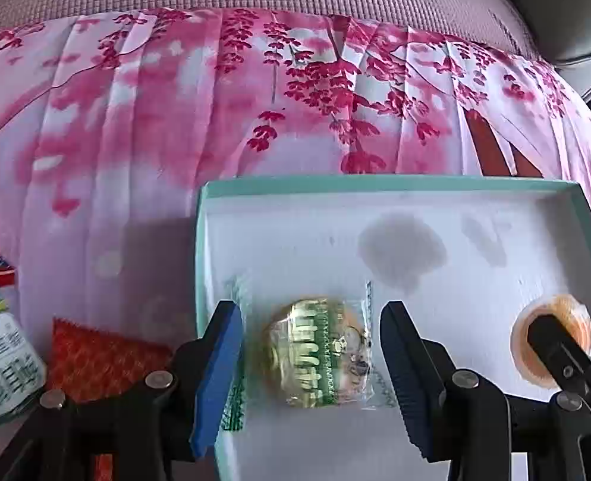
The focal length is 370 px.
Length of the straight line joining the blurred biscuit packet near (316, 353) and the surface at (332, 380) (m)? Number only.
0.013

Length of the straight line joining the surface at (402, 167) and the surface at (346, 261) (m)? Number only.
0.080

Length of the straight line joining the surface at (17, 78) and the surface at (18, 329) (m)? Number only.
0.182

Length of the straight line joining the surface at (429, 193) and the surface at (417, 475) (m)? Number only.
0.161

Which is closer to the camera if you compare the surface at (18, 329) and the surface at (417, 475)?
surface at (18, 329)

